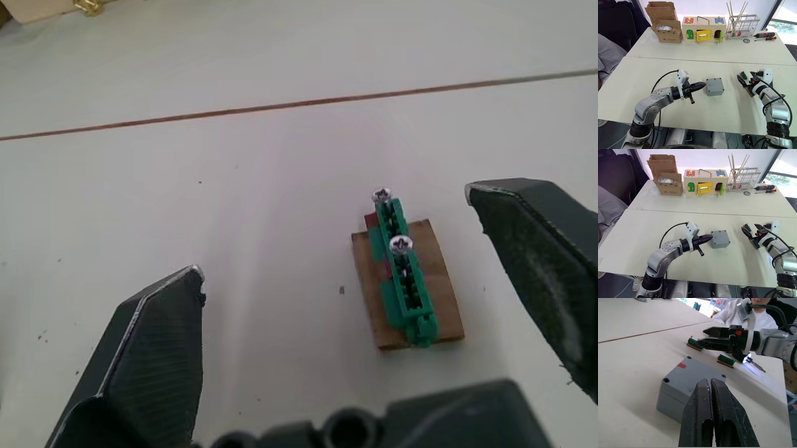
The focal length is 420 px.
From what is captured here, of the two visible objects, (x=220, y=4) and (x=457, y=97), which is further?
(x=220, y=4)

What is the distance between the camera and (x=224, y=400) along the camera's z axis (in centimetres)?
10.8

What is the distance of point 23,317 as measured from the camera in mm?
152

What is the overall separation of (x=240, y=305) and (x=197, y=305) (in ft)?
0.064

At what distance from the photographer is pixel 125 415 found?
0.211 feet

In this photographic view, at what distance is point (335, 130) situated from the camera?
168 millimetres

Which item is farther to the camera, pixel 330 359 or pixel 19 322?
pixel 19 322

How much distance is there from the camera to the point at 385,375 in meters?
0.110

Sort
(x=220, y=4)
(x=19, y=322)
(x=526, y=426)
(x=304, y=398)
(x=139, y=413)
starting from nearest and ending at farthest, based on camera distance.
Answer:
(x=526, y=426), (x=139, y=413), (x=304, y=398), (x=19, y=322), (x=220, y=4)

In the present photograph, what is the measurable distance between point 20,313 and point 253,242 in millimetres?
96

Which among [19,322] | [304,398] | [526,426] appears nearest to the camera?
[526,426]

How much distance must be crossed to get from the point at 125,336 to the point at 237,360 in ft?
0.161

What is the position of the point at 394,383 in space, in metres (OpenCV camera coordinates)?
(0.025, 0.042, 0.108)

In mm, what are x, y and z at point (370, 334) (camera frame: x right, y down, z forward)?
(20, 31, 117)

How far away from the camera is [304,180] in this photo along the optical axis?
0.152 metres

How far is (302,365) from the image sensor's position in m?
0.112

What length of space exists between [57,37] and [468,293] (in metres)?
0.344

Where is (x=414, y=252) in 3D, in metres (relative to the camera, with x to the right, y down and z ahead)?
(0.036, 0.009, 0.130)

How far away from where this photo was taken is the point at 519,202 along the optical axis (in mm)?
78

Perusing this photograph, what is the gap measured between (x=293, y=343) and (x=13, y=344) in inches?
4.21

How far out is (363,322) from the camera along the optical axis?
0.119 metres

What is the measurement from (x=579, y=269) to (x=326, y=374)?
68mm

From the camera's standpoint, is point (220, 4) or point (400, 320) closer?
point (400, 320)
